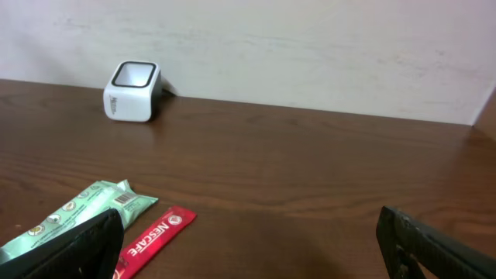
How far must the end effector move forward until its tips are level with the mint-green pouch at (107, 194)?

16.5 cm

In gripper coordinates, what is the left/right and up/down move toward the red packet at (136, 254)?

10.8 cm left, 13.5 cm down

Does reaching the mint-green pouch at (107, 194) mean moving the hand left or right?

left

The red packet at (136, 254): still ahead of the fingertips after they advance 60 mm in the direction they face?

yes

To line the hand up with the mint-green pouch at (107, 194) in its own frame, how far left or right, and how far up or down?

16.2 cm left, 11.0 cm down

